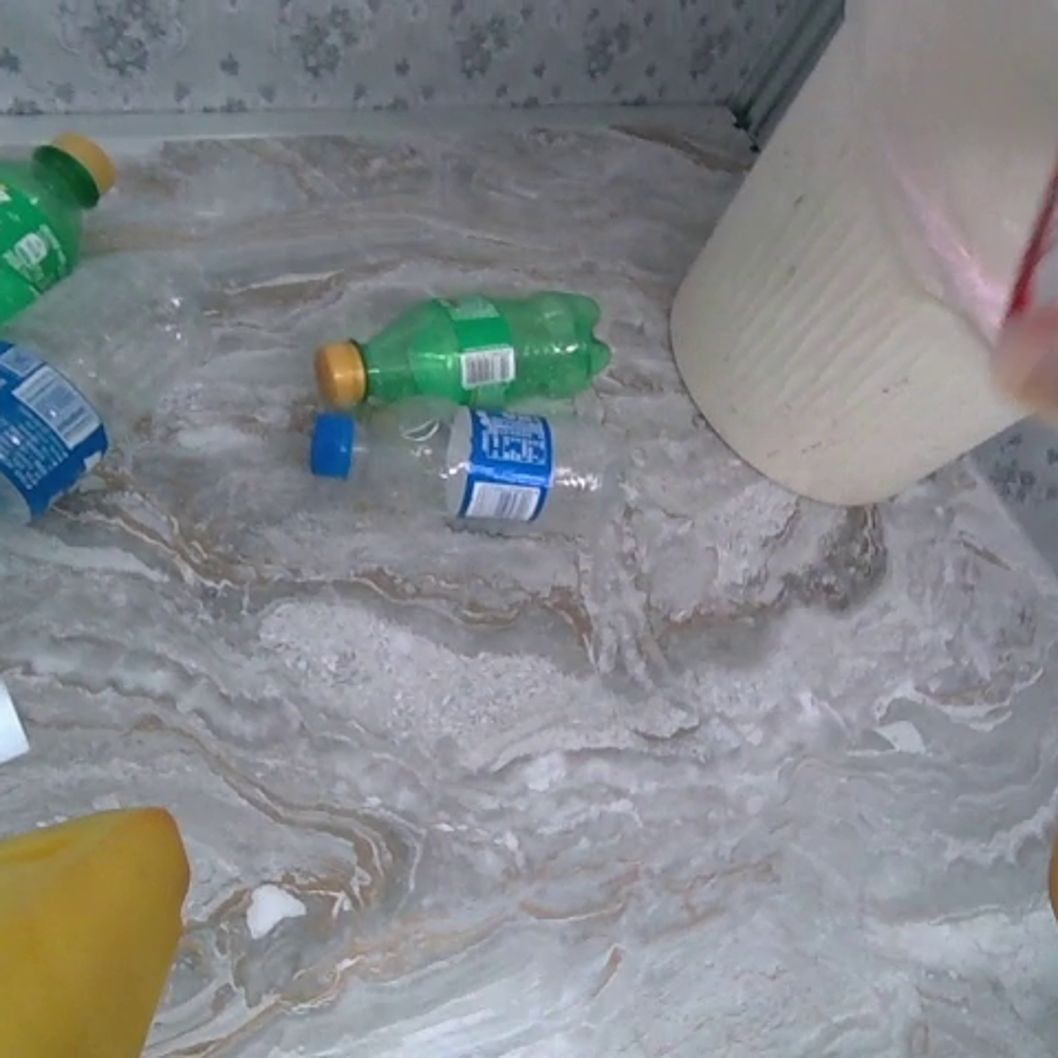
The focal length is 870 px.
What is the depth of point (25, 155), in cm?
45.8
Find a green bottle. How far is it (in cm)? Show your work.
Location: (474, 351)
Opposite edges: (315, 361), (603, 344)
Apparent span = √((603 - 315)² + (361 - 344)²) = 289 px
Actual span ≈ 16.1 cm
Depth = focal length × actual span / apparent span = 870 × 16.1 / 289 = 48.5 cm
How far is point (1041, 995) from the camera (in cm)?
48.0
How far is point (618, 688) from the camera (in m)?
0.455
